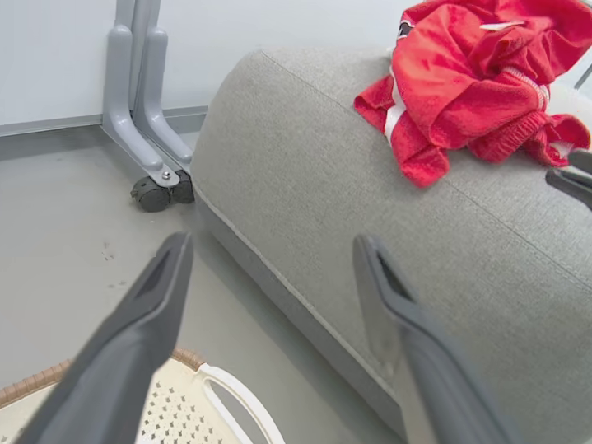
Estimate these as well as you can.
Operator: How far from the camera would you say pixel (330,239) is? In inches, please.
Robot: That's 17.1 in.
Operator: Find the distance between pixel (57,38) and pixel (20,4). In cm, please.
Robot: I'd say 6.7 cm.
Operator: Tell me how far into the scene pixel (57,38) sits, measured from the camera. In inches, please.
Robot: Around 21.9 in.
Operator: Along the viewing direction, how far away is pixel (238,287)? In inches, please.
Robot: The camera is 24.4 in from pixel (238,287).
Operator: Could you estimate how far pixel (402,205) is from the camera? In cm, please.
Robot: About 39.0 cm from the camera.
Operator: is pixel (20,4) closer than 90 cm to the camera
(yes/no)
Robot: yes
